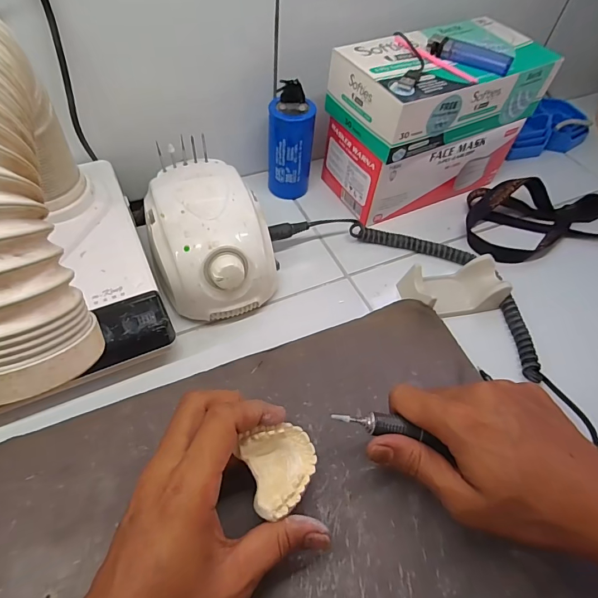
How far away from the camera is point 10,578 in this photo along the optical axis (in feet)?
0.797

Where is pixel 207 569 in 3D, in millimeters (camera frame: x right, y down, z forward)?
(-48, 142, 202)

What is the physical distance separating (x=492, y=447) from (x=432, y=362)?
12.5 centimetres

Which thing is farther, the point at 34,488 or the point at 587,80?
the point at 587,80

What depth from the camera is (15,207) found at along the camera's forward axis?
14.8 cm

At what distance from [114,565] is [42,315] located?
0.463 ft

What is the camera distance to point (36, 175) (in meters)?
0.164

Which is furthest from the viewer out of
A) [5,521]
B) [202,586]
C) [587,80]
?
[587,80]

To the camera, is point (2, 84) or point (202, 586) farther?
point (202, 586)

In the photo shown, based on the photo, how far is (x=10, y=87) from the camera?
0.558 feet

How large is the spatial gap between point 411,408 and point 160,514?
0.169 m

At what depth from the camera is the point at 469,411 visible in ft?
0.811

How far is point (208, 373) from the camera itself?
0.337 meters

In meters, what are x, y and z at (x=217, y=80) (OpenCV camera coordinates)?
(-0.086, -0.230, 0.420)

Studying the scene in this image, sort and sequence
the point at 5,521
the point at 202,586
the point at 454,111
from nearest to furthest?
the point at 202,586
the point at 5,521
the point at 454,111

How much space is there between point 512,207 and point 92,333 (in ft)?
1.598

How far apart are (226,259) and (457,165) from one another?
293mm

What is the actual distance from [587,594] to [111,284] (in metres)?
0.395

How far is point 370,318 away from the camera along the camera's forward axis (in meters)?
0.374

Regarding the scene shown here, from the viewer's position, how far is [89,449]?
11.51 inches

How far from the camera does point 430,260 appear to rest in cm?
43.5

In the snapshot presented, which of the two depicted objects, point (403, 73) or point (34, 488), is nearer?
point (34, 488)

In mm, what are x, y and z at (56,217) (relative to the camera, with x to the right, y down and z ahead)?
(-194, -64, 311)
